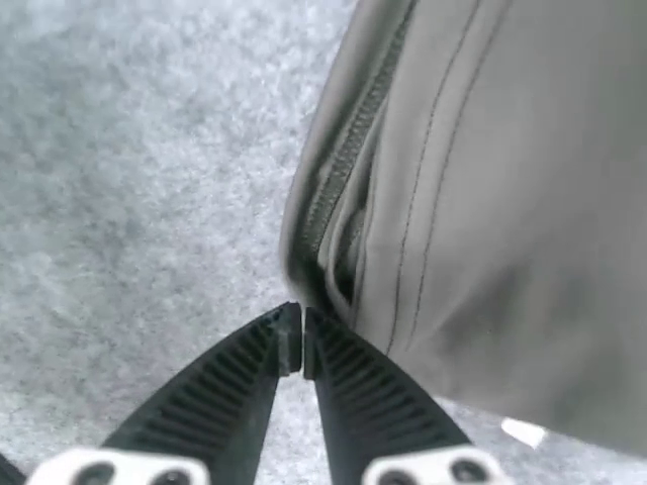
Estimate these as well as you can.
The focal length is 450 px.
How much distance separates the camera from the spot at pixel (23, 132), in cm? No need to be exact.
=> About 14 cm
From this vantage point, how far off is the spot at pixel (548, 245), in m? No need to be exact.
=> About 0.15 m
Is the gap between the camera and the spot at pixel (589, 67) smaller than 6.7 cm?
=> No
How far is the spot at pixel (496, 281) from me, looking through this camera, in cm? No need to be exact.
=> About 15 cm
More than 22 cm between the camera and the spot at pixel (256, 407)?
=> No
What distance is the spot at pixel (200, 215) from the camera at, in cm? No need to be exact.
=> About 16 cm
